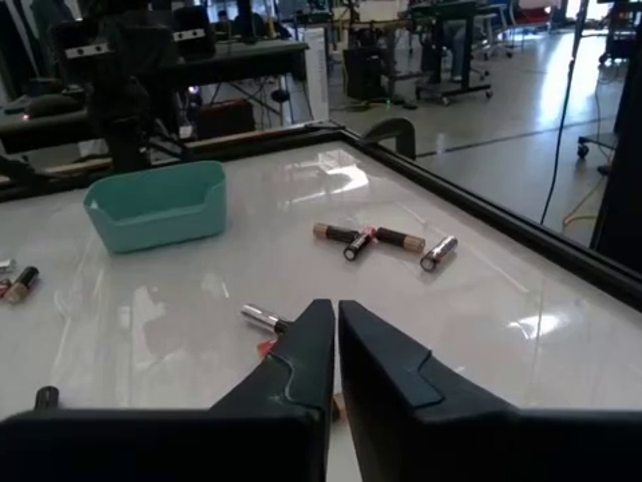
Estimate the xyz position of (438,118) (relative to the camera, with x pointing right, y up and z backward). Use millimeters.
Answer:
(1051, 1108, -4027)

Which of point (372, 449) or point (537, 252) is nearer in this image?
point (372, 449)

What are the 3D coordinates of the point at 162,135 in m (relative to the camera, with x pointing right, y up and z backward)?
(-0.273, 0.180, -0.729)

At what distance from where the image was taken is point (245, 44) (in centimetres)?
109.6

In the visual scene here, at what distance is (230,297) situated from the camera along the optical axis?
1.239 feet

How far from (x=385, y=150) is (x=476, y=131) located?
3.190m

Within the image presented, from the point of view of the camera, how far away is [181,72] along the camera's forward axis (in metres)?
1.016

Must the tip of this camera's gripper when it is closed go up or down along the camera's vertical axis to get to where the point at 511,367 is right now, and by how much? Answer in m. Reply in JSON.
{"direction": "down", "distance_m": 0.063}

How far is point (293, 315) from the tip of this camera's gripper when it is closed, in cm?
24.7

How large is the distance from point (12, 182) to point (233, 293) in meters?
0.507

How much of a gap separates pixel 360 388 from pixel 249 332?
265mm

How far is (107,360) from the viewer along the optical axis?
0.314m

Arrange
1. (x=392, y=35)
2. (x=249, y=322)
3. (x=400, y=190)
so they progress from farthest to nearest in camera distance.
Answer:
1. (x=392, y=35)
2. (x=400, y=190)
3. (x=249, y=322)

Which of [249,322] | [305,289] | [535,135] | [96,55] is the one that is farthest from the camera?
[535,135]

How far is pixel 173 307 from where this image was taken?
370mm

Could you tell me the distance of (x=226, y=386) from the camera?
11.33 inches

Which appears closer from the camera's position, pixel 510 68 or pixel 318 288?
pixel 318 288

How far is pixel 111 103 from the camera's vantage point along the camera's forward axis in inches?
23.95

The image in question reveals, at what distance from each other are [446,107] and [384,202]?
416.3cm

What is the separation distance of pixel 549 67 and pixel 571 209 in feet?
11.007

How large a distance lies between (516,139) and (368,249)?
328.9 centimetres

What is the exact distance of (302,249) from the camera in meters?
0.445

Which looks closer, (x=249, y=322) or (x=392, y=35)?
(x=249, y=322)

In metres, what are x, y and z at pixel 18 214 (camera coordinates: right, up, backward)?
(-0.426, 0.037, -0.578)

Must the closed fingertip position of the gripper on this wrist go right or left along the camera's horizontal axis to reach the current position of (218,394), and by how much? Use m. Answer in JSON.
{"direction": "left", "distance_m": 0.070}

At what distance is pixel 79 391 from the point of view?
0.288m

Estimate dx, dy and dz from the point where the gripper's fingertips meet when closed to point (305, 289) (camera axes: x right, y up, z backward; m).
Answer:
(-0.017, -0.024, -0.272)
